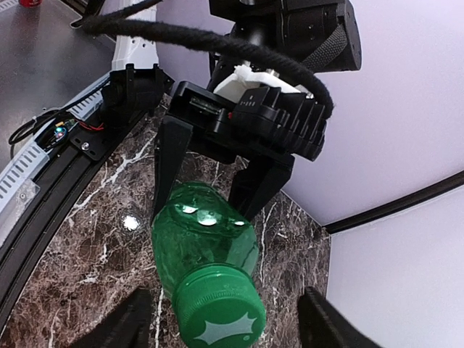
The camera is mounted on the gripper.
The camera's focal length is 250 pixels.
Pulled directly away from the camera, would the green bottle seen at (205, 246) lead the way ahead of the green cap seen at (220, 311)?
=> yes
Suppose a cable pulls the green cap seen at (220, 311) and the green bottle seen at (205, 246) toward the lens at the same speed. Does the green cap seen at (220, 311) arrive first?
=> yes
